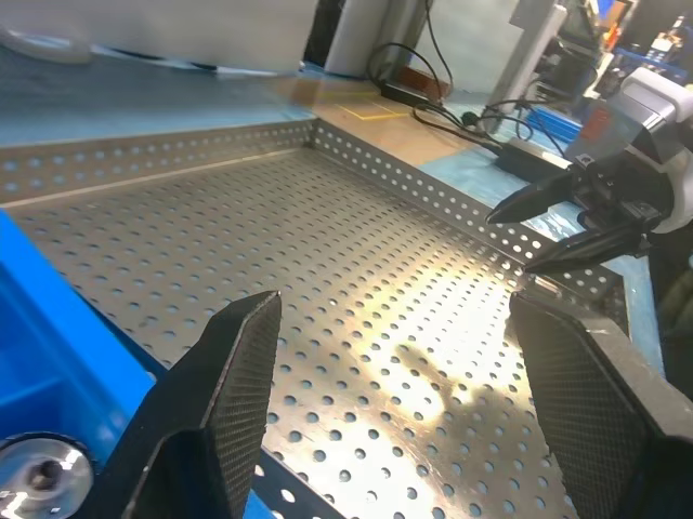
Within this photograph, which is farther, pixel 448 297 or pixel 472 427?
pixel 448 297

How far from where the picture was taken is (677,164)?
0.933ft

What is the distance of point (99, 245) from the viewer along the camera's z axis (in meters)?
0.266

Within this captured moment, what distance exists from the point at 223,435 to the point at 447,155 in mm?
751

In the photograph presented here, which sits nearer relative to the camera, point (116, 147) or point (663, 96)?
point (663, 96)

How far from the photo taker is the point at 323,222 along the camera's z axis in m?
0.398

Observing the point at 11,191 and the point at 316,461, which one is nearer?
the point at 316,461

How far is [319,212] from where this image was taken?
0.413 metres

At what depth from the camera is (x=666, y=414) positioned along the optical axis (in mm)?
61

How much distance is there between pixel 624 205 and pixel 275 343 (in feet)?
1.031

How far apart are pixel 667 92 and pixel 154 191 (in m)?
0.378

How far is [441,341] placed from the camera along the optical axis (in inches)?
11.87

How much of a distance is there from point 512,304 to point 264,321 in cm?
6.1

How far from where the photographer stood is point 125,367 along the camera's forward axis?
143 millimetres

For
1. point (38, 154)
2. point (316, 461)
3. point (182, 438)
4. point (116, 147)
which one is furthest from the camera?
point (116, 147)

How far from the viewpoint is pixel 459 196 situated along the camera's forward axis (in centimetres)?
49.1

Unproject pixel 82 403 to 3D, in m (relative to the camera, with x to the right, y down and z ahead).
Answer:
(-0.094, 0.050, 0.149)

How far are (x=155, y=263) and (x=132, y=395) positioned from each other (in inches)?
5.99

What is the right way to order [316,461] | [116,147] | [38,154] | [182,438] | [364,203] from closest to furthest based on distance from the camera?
[182,438], [316,461], [38,154], [116,147], [364,203]

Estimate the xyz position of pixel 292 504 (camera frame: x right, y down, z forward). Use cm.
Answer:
(-2.2, 9.8, 17.0)

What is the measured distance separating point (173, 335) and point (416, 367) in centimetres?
14.6

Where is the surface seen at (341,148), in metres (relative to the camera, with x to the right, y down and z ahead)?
(-0.008, -0.148, 0.548)

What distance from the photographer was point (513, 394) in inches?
10.78
